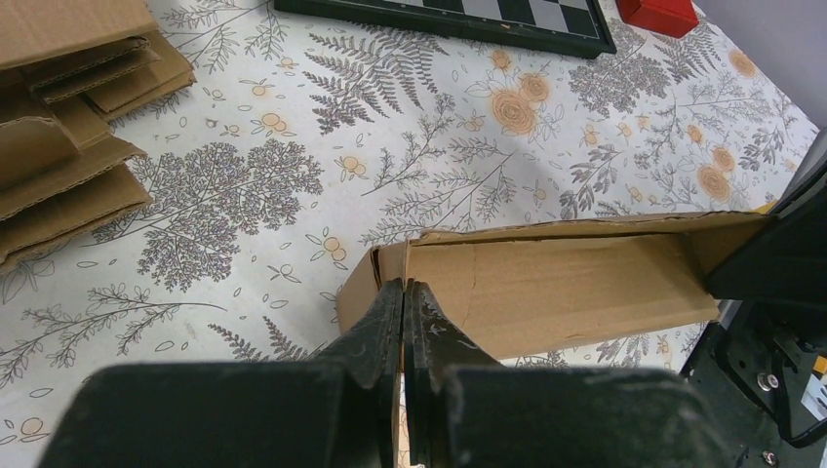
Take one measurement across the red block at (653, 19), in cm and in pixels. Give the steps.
True size ~ 8.5 cm
Endpoints: (622, 19), (697, 19)
Apparent size = 697 - 622 = 75 px
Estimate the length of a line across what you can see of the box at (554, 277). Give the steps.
True size ~ 5.5 cm
Endpoints: (550, 223), (560, 348)
Apparent size = sqrt((560 - 550)**2 + (348 - 223)**2) = 125 px
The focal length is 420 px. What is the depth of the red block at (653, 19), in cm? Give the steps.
Distance from the camera = focal length * true size / apparent size = 420 * 8.5 / 75 = 47.6 cm
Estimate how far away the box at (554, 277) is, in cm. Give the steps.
Distance from the camera = focal length * true size / apparent size = 420 * 5.5 / 125 = 18.5 cm
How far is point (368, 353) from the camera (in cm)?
8.1
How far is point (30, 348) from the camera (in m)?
0.20
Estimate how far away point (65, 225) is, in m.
0.19
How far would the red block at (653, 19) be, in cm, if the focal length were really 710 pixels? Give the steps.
Distance from the camera = focal length * true size / apparent size = 710 * 8.5 / 75 = 80.5 cm
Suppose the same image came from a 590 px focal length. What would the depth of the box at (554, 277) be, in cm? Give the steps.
Distance from the camera = focal length * true size / apparent size = 590 * 5.5 / 125 = 26.0 cm
